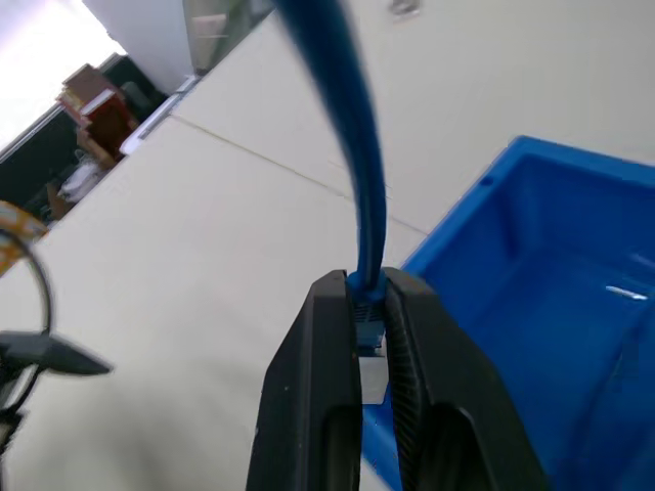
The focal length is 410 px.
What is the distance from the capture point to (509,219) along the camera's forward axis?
210 millimetres

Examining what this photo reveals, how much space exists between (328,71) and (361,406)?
0.048 m

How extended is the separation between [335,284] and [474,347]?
0.098 feet

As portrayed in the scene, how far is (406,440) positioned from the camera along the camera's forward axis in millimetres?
67

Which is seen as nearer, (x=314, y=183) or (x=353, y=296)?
(x=353, y=296)

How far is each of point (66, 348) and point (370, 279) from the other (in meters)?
0.199

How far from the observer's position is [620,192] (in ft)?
0.568

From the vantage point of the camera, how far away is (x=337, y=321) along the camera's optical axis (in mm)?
73

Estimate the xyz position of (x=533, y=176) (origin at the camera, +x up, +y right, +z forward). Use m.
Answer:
(0.035, 0.107, 0.201)

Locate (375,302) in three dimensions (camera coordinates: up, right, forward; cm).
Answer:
(-1.3, 1.2, 9.1)

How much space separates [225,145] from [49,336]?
0.365 m

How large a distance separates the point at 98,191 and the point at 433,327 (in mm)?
683

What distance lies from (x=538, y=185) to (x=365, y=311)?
0.514 ft

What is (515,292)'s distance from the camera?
227 millimetres

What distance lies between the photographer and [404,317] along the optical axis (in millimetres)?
74

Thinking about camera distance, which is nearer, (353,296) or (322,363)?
(322,363)

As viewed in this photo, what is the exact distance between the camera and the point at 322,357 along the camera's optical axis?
65 mm

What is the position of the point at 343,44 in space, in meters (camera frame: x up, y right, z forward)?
(0.026, 0.003, 0.052)

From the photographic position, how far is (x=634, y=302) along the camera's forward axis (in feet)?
0.654

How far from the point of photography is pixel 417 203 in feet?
1.021

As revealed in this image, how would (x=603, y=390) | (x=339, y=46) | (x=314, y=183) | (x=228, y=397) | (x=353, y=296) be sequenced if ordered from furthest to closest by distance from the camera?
1. (x=314, y=183)
2. (x=228, y=397)
3. (x=603, y=390)
4. (x=353, y=296)
5. (x=339, y=46)

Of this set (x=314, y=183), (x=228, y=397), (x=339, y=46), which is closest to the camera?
(x=339, y=46)

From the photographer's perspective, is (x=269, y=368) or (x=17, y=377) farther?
(x=17, y=377)
